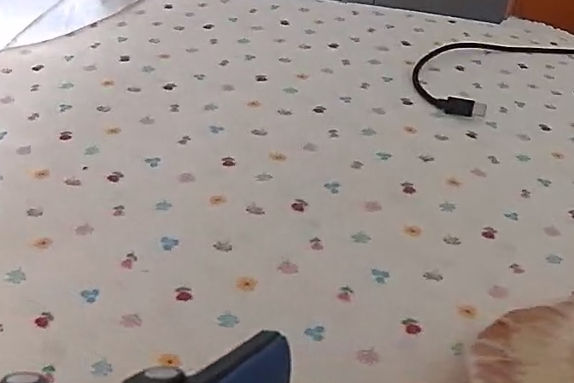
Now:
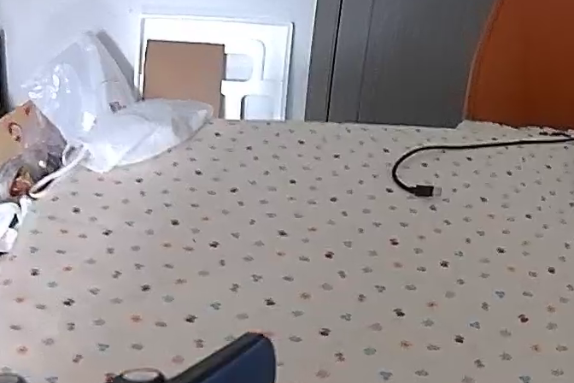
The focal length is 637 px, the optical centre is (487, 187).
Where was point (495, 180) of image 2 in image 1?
[559, 101]
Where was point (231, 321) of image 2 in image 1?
[111, 328]
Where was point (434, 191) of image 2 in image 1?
[474, 109]
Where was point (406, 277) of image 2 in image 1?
[425, 255]
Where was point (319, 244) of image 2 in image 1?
[284, 184]
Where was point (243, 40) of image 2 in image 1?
out of view
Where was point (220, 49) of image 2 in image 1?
out of view
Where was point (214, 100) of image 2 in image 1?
out of view
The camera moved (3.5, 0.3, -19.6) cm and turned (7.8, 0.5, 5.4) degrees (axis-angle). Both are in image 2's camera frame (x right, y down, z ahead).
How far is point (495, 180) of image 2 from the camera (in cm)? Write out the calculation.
In image 1: (559, 101)
Lens distortion: small
Without the rotation = (559, 101) rotated by (-7.8, -0.5, -5.4) degrees = (548, 182)
Shift in x = 548 - 495 = 53 px
Pixels from centre = 548 - 487 = 61 px
Depth = (focal length * move right - pixels from centre * move ahead) / shift = (637 * 3.5 - 61 * (-19.6)) / 53 = (2229.5 - (-1195.6)) / 53 = 3425.1 / 53 = 64.6 cm
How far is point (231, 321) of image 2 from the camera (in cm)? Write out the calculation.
In image 1: (111, 328)
Lens distortion: too large to triangulate
Depth by eye ~ 37.8 cm
